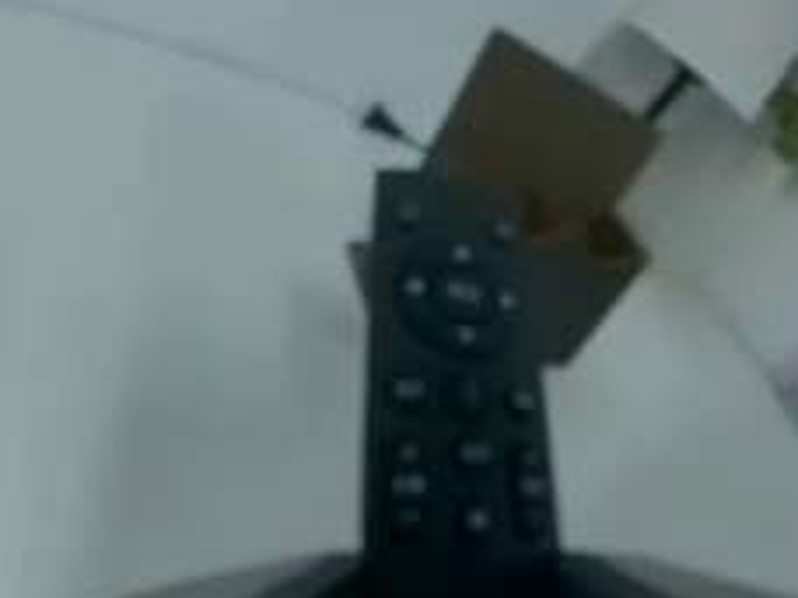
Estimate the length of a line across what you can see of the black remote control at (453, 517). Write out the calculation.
True span ≈ 3.8 cm
Endpoints: (364, 523), (556, 511)
Span in pixels = √((556 − 364)² + (523 − 511)²) = 192 px
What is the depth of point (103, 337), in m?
0.20
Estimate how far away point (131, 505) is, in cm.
16.0
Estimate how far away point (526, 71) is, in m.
0.26
